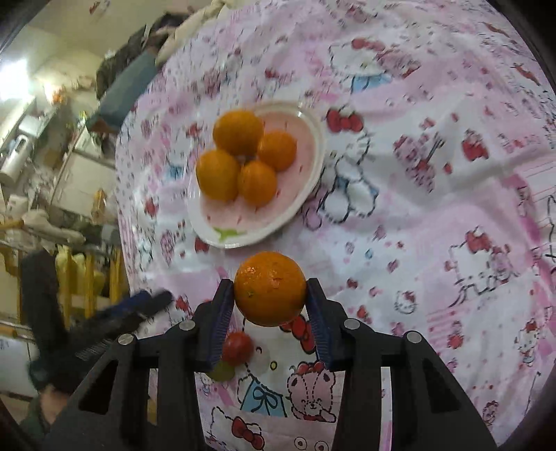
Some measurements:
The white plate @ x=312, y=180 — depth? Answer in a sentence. Seen from the camera, the white plate @ x=312, y=180 lies at a depth of 18.4 cm.
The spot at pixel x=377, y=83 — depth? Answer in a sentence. Seen from the camera, the spot at pixel x=377, y=83 lies at a depth of 17.9 cm.
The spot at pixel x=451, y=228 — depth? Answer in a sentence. Seen from the camera, the spot at pixel x=451, y=228 lies at a depth of 12.7 cm.
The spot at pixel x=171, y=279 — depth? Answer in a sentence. Seen from the camera, the spot at pixel x=171, y=279 lies at a depth of 27.9 cm.
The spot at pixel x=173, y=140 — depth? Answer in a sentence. Seen from the camera, the spot at pixel x=173, y=140 lies at a depth of 37.4 cm.
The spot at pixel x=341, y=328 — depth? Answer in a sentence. Seen from the camera, the spot at pixel x=341, y=328 lies at a depth of 7.3 cm.
